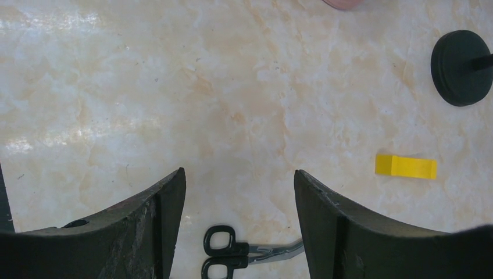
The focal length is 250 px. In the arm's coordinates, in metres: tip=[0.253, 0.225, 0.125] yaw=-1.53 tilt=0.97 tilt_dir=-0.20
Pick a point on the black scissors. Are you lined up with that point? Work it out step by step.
Black scissors: pixel (240, 254)
Where the gripper would land if lowered vertically: (205, 167)
Offset right in the picture ≈ 0.036 m
Offset up in the picture ≈ -0.090 m
Picture right, in the arm's axes = (cos(yaw), sin(yaw)) = (cos(-1.53), sin(-1.53)) = (0.041, -0.999)
Picture up, in the arm's axes = (-sin(yaw), cos(yaw)) = (0.999, 0.041)
Move = offset right * picture right + offset up * picture up = 0.036 * (0.041, -0.999) + (-0.090) * (0.999, 0.041) = (-0.088, -0.040) m
New position = tip + move = (0.253, 0.225) + (-0.088, -0.040) = (0.165, 0.185) m
Distance to move = sqrt((-0.088)^2 + (-0.040)^2) = 0.097 m
Lined up (within 0.02 m)? 0.097 >= 0.02, so no
